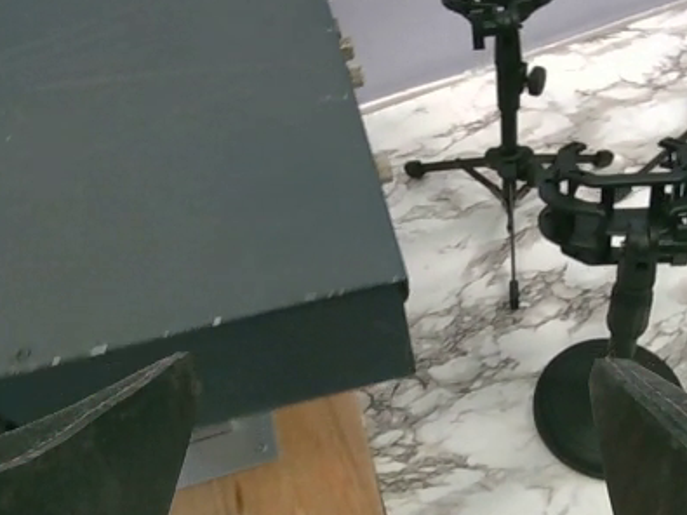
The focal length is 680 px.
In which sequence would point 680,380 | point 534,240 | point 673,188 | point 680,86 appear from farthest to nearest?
point 680,86 > point 534,240 > point 680,380 > point 673,188

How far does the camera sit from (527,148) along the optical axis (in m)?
0.575

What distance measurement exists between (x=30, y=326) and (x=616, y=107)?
64.3 cm

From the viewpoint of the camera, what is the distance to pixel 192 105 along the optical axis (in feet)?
0.831

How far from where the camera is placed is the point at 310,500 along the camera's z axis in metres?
0.469

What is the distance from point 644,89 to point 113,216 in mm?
641

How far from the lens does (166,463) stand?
133 mm

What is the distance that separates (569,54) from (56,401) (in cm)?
71.4

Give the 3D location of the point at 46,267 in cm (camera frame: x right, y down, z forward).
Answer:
(-8.3, 0.3, 20.3)

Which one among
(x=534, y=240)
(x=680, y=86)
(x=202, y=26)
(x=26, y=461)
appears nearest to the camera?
(x=26, y=461)

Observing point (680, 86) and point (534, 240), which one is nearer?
point (534, 240)

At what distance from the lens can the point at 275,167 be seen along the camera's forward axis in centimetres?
21.7

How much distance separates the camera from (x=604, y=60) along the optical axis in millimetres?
743

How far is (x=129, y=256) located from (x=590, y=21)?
738 millimetres

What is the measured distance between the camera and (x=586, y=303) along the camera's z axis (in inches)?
21.26

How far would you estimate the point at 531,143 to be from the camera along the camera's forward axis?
67.6 centimetres

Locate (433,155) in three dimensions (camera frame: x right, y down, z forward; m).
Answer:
(0.093, -0.103, 0.692)

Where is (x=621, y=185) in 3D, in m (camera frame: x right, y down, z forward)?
(0.155, -0.041, 0.366)

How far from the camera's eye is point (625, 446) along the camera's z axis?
120 mm

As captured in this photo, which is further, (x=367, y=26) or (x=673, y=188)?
(x=367, y=26)

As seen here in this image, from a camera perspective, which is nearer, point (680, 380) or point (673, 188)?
point (673, 188)

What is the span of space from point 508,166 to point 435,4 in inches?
9.60

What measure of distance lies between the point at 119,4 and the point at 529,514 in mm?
384
